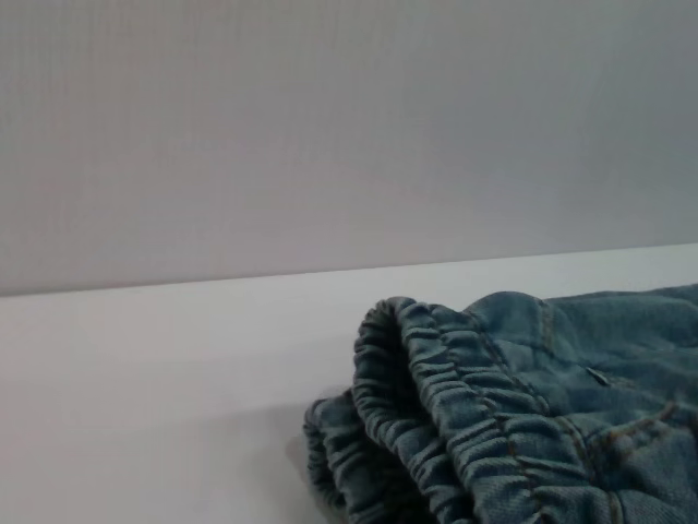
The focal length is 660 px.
What's the extra depth of the spot at (515, 28) beyond the spot at (35, 74)?

3.1in.

distance camera the spot at (462, 221)

16.4in.

How far away does the spot at (223, 39) sit from the point where this was shot?

11.6in.

What distance is there between the spot at (223, 39) and the spot at (133, 75)?

1.6in.

Depth-wise, the spot at (310, 350) or the spot at (394, 185): which comes first?

The spot at (310, 350).

